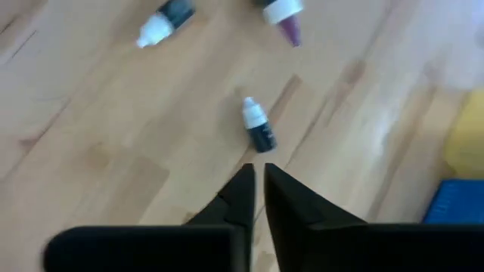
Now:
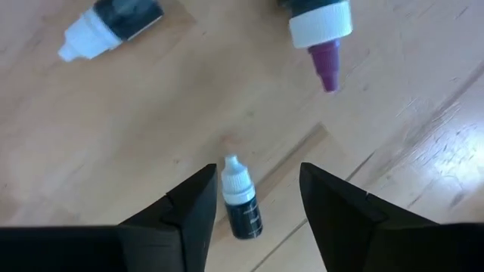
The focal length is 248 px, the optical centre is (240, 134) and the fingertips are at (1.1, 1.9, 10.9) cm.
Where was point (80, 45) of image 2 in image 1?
[150, 36]
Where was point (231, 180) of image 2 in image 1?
[250, 110]
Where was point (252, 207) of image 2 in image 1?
[268, 127]
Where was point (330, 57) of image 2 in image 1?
[293, 23]
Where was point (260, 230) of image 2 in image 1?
[276, 144]
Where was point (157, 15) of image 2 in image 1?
[191, 14]
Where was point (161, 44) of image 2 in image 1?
[191, 34]
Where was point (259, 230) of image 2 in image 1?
[274, 144]
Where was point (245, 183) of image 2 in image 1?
[260, 111]
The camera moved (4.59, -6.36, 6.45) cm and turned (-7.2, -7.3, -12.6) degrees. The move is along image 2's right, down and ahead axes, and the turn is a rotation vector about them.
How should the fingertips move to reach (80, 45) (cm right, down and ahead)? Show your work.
Same point in image 1: (150, 36)
Lens distortion: small
With the camera's turn undone = (150, 36) rotated by (7.2, 7.3, 12.6) degrees = (207, -13)
Parallax in x = 207 − 80 = 127 px
Pixels from centre = 207 − 240 = -33 px
Depth = (focal length × move right − pixels from centre × move ahead) ÷ parallax = (248 × 4.59 − (-33) × 6.45) ÷ 127 = (1138.32 − (-212.85)) ÷ 127 = 1351.17 ÷ 127 = 10.6 cm
Right of the camera ≈ -7.0 cm
Down from the camera ≈ -3.9 cm
Offset = (right, down, depth) − fingertips = (-7.0, -3.9, 10.6) − (1.1, 1.9, 10.9) = (-8.1, -5.8, -0.3) cm
Would closing now pinch that exact spot? no
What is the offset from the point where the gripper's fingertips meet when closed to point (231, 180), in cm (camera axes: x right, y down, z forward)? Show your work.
Same point in image 1: (250, 110)
Lens distortion: small
With the camera's turn undone = (250, 110) rotated by (7.2, 7.3, 12.6) degrees = (291, 84)
Parallax in y = 84 − 180 = -96 px
Pixels from centre = 84 − 134 = -50 px
Depth = (focal length × move down − pixels from centre × move ahead) ÷ parallax = (248 × (-6.36) − (-50) × 6.45) ÷ (-96) = (-1577.28 − (-322.5)) ÷ (-96) = -1254.78 ÷ (-96) = 13.1 cm
Right of the camera = (x − centre x) × depth ÷ focal length = (231 − 240) × 13.1 ÷ 248 = -0.5 cm
Down from the camera = (y − centre y) × depth ÷ focal length = (180 − 134) × 13.1 ÷ 248 = 2.4 cm
Offset = (right, down, depth) − fingertips = (-0.5, 2.4, 13.1) − (1.1, 1.9, 10.9) = (-1.6, 0.5, 2.2) cm
Would closing now pinch that exact spot? no
